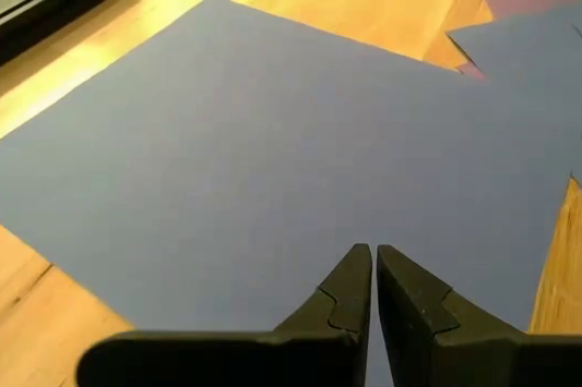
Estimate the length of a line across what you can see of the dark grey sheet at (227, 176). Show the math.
Physical size ≈ 31.0 cm
Edge pixels: (29, 121), (542, 264)
Size in the image = √((542 - 29)² + (264 - 121)²) = 533 px
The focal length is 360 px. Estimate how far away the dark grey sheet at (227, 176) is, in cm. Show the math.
Depth = focal length · physical size / size in the image = 360 · 31.0 / 533 = 20.9 cm
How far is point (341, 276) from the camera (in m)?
0.080
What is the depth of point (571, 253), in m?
0.171
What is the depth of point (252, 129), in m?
0.218
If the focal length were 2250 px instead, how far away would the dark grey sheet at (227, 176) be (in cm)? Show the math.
Depth = focal length · physical size / size in the image = 2250 · 31.0 / 533 = 130.9 cm
